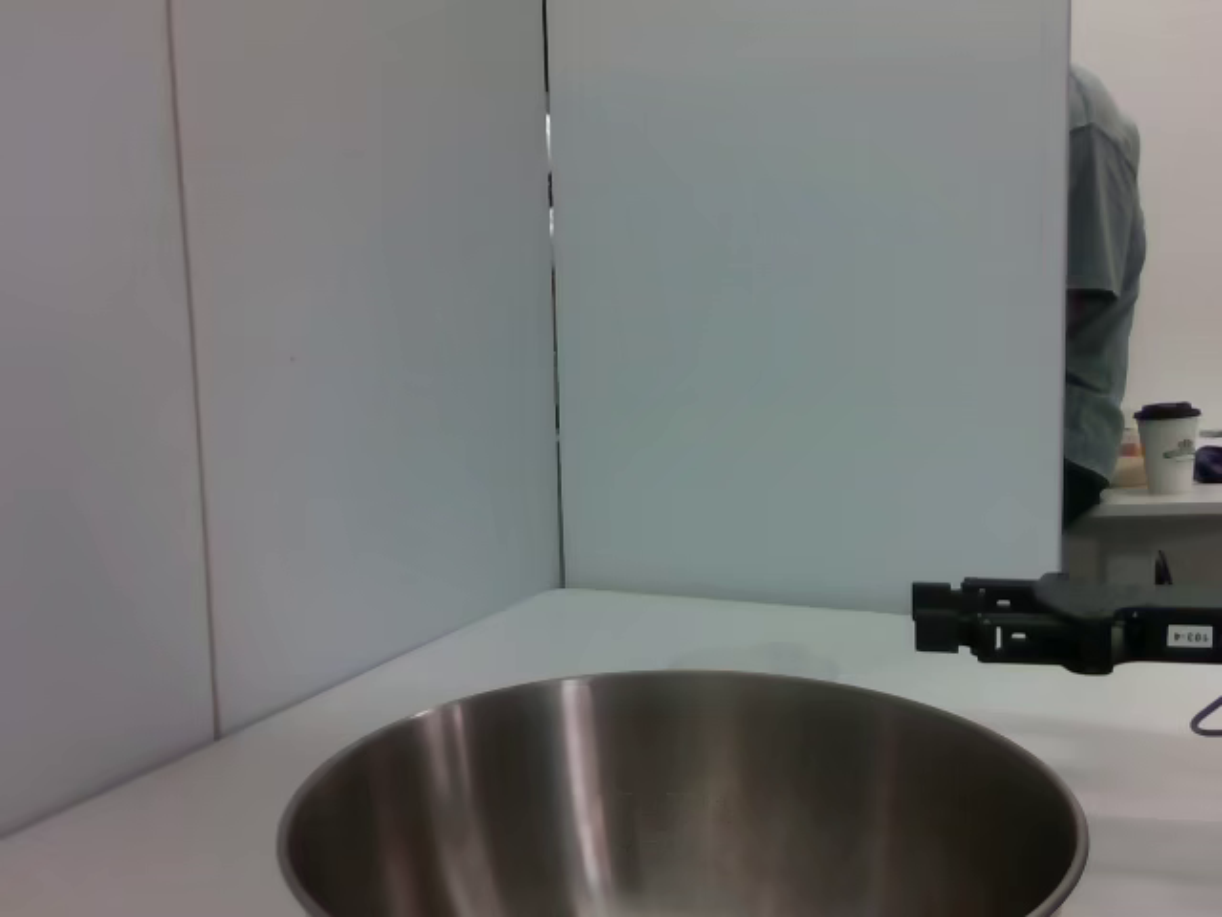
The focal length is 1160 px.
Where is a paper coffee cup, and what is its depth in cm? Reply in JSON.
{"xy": [1165, 446], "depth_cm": 155.7}
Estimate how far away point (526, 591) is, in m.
0.944
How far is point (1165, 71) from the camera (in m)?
2.059
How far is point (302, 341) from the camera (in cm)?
69.8
